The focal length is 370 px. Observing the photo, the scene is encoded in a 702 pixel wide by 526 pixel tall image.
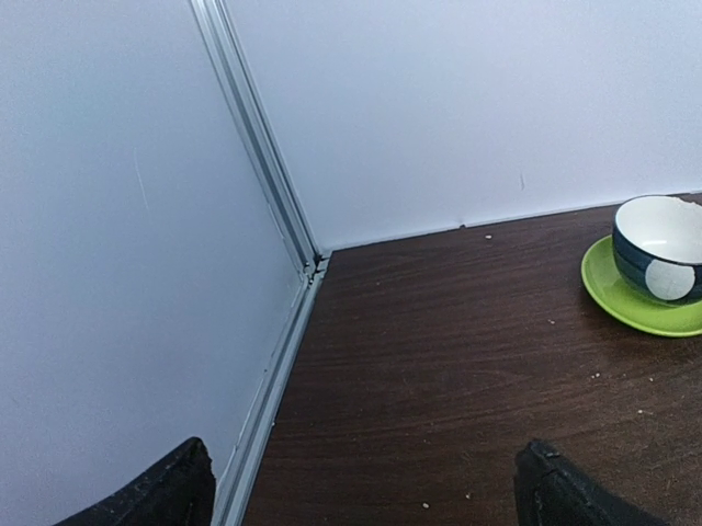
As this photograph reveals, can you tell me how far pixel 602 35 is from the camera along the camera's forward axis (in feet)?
1.03

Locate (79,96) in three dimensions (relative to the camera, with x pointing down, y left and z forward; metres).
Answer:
(-0.128, 0.202, 0.192)

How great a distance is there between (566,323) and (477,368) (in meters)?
0.09

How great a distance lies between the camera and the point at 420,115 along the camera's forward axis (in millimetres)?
417

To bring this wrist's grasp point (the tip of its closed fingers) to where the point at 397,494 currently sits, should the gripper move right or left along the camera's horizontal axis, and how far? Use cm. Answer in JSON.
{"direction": "right", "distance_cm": 2.3}

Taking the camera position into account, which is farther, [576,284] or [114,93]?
[576,284]

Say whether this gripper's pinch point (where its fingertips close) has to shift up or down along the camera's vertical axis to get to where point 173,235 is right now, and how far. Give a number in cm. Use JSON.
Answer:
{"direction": "up", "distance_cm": 8.6}

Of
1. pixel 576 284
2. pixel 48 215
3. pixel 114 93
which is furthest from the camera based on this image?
pixel 576 284

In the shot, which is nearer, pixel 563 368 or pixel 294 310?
pixel 563 368

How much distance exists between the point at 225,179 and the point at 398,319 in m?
0.23

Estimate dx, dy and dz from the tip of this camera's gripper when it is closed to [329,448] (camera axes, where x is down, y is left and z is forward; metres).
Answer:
(0.074, 0.023, 0.155)

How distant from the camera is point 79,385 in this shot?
17.3cm

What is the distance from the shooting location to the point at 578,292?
0.988ft

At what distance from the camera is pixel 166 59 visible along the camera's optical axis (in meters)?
0.29

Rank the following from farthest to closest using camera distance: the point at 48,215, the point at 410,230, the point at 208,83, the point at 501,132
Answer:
the point at 410,230 > the point at 501,132 > the point at 208,83 > the point at 48,215

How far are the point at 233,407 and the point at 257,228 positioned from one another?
208 mm

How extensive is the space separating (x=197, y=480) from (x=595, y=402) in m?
0.24

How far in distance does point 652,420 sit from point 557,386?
0.249 ft

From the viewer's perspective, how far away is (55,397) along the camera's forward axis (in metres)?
0.15

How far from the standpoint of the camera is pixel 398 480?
213mm

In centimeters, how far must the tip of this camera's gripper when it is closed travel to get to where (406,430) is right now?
16.5

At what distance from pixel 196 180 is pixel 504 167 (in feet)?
1.19

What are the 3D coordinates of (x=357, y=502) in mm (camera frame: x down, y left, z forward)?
(147, 2, 207)

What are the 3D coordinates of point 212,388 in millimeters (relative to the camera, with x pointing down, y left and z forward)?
(100, 129, 295)

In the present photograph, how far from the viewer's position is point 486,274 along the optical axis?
0.36 metres

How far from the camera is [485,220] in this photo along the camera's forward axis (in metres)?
0.48
